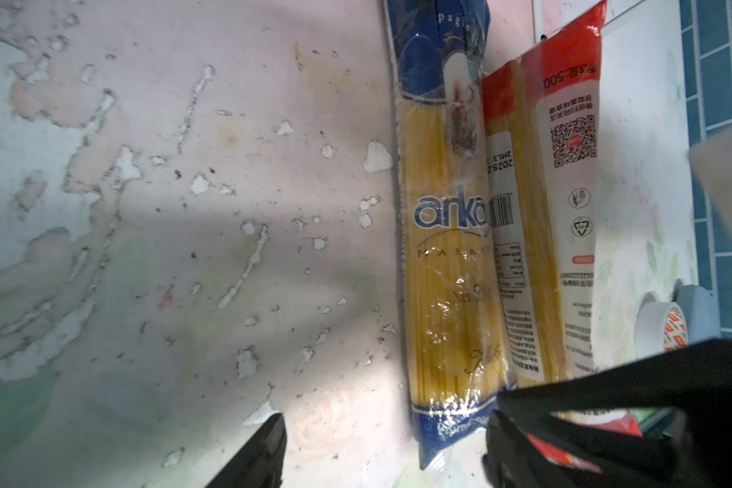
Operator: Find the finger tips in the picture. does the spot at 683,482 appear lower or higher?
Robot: The spot at 683,482 is lower in the picture.
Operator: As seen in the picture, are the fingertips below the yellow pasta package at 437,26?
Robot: Yes.
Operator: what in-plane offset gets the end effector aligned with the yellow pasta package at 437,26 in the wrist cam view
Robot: The gripper is lined up with the yellow pasta package at 437,26 once it moves 1.1 in to the right and 5.0 in up.
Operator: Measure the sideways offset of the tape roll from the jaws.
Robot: Measured left/right from the fingertips, the tape roll sits 12.7 in to the right.
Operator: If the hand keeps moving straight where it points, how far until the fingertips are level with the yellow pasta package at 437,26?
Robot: The approach-axis offset between the TCP and the yellow pasta package at 437,26 is 5.1 in.
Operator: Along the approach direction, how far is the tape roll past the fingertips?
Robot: Along where the gripper points, the separation between its tips and the tape roll is 7.5 in.
